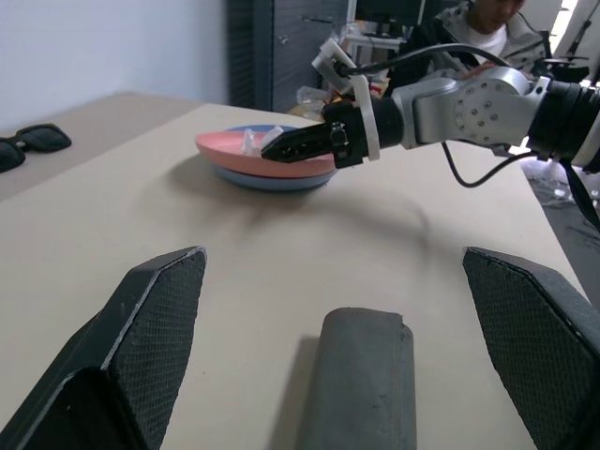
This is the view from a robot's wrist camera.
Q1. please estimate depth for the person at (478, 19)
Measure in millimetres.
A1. From the viewpoint of this photo, the person at (478, 19) is 1105 mm away.

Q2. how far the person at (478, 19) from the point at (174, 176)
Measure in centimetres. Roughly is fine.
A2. The 3D distance between the person at (478, 19) and the point at (174, 176) comes to 109 cm.

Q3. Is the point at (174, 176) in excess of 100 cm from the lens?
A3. No.

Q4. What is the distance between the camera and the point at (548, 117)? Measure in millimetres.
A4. The camera is separated from the point at (548, 117) by 310 mm.

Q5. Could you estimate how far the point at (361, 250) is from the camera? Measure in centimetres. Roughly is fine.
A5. Relative to the camera, the point at (361, 250) sits at a depth of 37 cm.

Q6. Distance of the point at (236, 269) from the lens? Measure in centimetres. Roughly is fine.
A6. The point at (236, 269) lies at roughly 33 cm from the camera.

